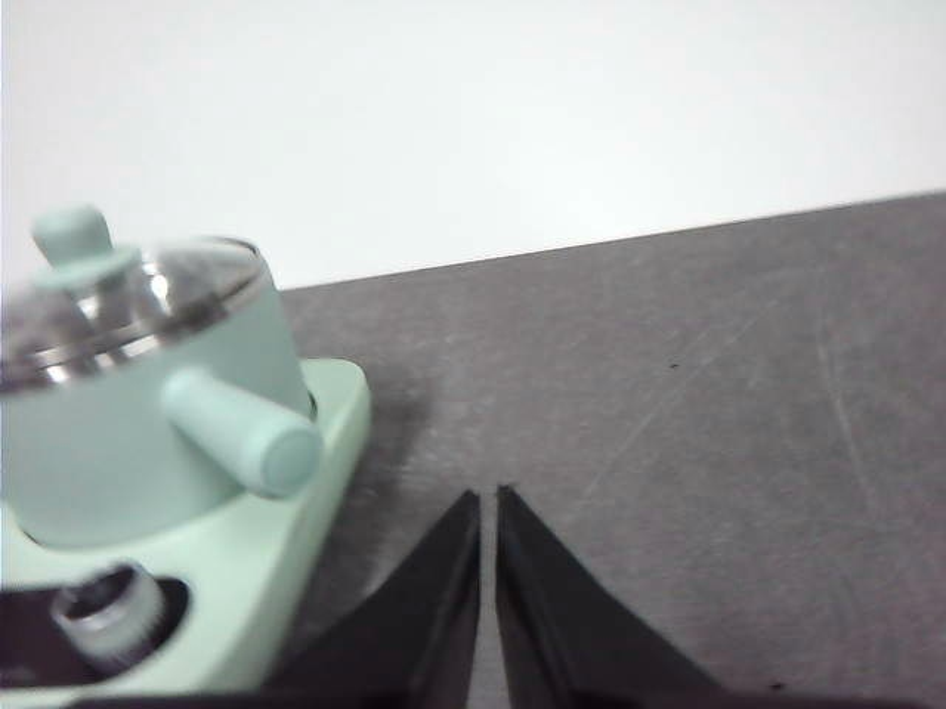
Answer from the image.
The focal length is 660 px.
Q1. The gripper tips — how far from the steamer seen at (135, 401) (centimeters)?
A1. About 21.3 cm.

